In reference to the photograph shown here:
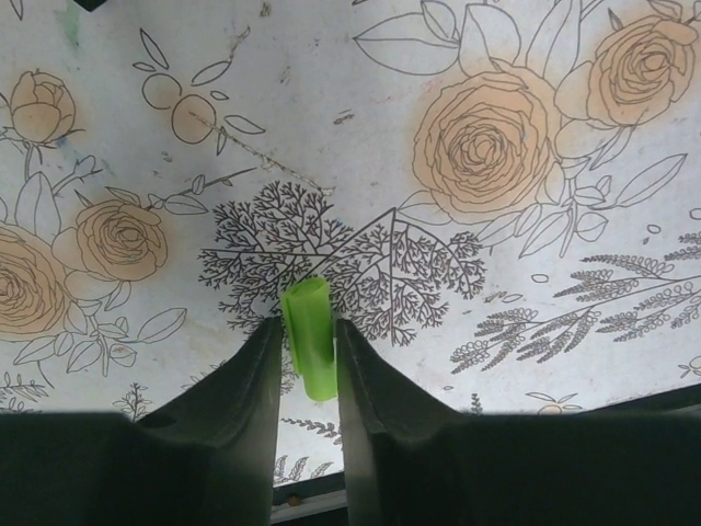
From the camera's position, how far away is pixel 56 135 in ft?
0.39

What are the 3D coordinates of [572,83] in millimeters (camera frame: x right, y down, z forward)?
(56, -45, 123)

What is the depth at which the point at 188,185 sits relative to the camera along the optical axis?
0.414 feet

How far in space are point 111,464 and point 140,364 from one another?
0.13 m

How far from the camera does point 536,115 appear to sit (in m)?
0.13

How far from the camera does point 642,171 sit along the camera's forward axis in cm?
13.5

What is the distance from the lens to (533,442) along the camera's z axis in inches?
1.32

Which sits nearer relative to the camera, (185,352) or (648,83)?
(648,83)

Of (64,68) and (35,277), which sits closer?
(64,68)

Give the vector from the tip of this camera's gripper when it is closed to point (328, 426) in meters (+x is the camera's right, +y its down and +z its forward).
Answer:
(0.004, 0.039, 0.022)

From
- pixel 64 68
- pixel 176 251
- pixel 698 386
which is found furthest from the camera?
pixel 698 386

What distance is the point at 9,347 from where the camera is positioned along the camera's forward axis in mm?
145

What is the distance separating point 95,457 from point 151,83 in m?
0.11

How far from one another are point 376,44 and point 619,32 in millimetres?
59

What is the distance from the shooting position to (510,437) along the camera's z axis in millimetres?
34

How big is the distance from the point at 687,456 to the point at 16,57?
0.469 ft

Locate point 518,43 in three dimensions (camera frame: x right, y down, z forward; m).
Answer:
(0.041, -0.053, 0.117)

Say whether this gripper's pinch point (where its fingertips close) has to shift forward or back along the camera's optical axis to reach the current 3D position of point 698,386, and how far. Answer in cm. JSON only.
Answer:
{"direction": "forward", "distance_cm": 2.6}

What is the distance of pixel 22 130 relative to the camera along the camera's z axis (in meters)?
0.12

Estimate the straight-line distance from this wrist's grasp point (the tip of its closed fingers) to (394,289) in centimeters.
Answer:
2.9

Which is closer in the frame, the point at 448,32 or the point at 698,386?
the point at 448,32

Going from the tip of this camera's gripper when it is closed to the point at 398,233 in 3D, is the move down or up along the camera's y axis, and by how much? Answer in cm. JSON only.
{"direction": "up", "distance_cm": 2.9}

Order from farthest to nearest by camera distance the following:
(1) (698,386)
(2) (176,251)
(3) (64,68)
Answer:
(1) (698,386)
(2) (176,251)
(3) (64,68)

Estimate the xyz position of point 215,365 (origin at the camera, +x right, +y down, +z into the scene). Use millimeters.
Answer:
(-45, 34, 154)

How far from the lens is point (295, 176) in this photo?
0.13 m

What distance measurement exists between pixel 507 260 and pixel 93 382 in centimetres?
14.1
